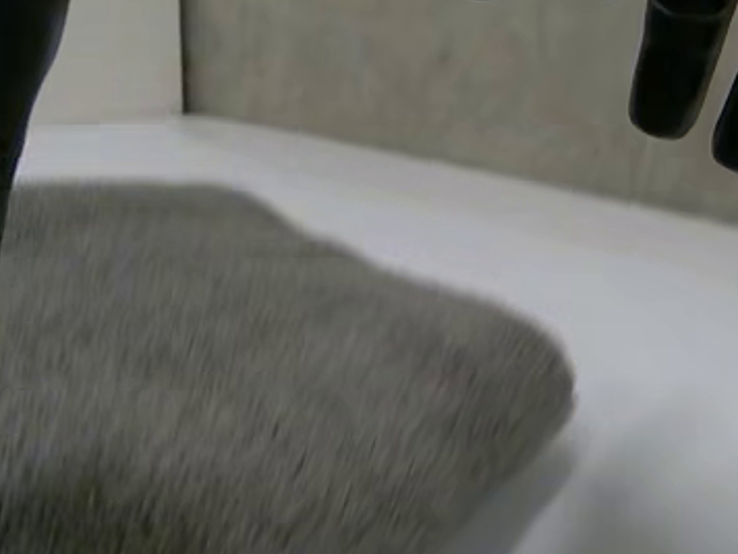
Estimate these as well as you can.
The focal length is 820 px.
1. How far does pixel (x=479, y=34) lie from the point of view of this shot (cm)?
Pixel (x=479, y=34) sits about 73.5cm away.
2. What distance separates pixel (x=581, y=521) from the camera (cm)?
It's 23.2cm away.
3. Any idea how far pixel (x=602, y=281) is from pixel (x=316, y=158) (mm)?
Looks like 375mm.
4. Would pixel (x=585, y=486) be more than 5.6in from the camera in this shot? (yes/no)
yes
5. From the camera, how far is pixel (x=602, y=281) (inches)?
Maybe 17.9in.
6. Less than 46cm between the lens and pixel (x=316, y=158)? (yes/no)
no
